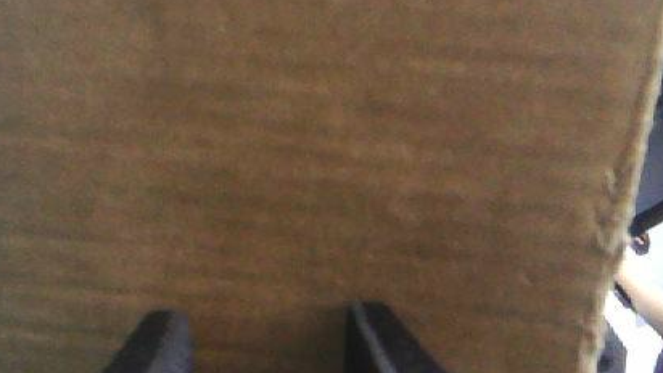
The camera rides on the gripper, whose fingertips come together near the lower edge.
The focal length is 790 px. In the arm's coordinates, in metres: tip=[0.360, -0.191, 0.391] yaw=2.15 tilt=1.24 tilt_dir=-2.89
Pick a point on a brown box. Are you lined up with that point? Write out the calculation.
Brown box: pixel (259, 68)
Spot straight below the gripper: (270, 365)
Error right in the image: about -0.027 m
Error up in the image: about 0.024 m
Image right, in the arm's axes = (cos(yaw), sin(yaw)) = (cos(2.15), sin(2.15)) = (-0.547, 0.837)
Image up, in the arm's axes = (-sin(yaw), cos(yaw)) = (-0.837, -0.547)
Move = error right * image right + error up * image up = -0.027 * (-0.547, 0.837) + 0.024 * (-0.837, -0.547) = (-0.005, -0.036) m
Target = tip + move = (0.360, -0.191) + (-0.005, -0.036) = (0.355, -0.227) m
Length of the move = sqrt((-0.005)^2 + (-0.036)^2) = 0.036 m
Lined up (within 0.02 m)? 0.036 >= 0.02, so no
